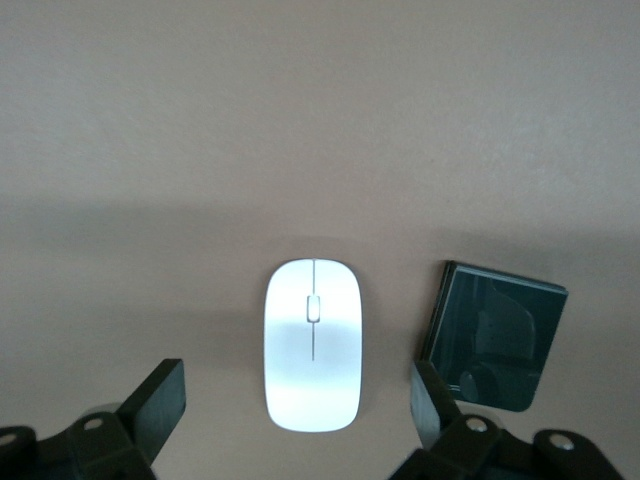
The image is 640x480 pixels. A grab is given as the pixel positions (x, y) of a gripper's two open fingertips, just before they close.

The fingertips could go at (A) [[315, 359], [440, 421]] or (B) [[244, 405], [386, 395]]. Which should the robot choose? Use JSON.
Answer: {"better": "B", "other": "finger_hits_object"}

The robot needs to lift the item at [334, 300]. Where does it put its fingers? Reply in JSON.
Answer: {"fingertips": [[250, 345], [377, 345]]}

